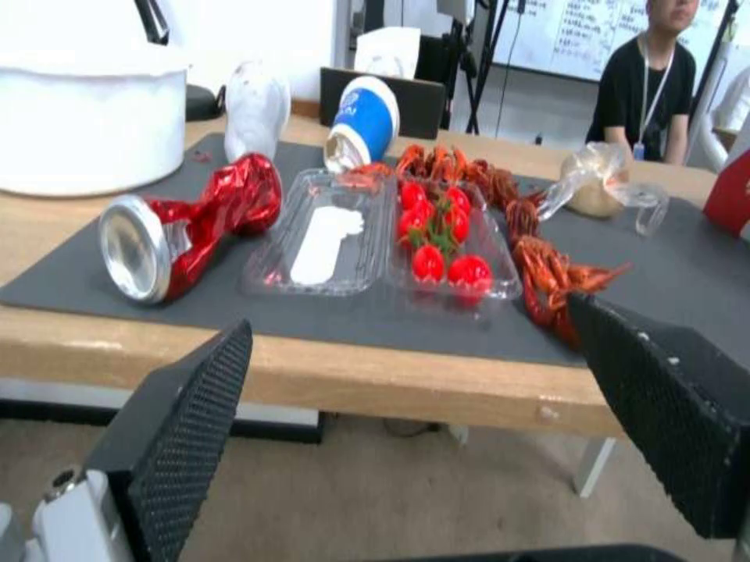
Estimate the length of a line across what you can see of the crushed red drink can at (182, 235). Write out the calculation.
Actual span: about 14.1 cm
Opposite edges: (105, 261), (281, 203)
Span in the image = sqrt((281 - 105)^2 + (261 - 203)^2) = 185 px
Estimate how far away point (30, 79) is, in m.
0.31
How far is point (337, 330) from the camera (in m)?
0.27
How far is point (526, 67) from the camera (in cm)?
243.5
